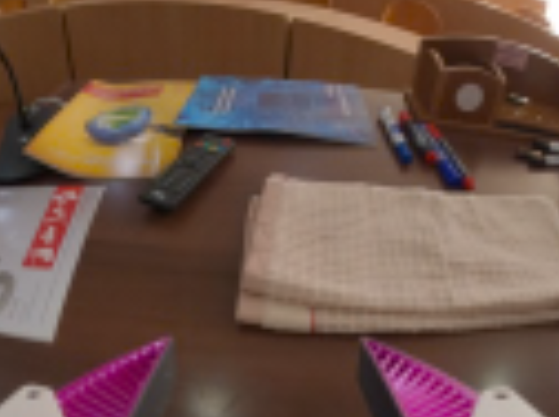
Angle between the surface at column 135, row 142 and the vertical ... 86°
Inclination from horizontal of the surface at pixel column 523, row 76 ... 84°
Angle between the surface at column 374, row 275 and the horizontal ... 4°
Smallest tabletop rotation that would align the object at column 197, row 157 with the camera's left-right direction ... 77°
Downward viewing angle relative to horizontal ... 41°
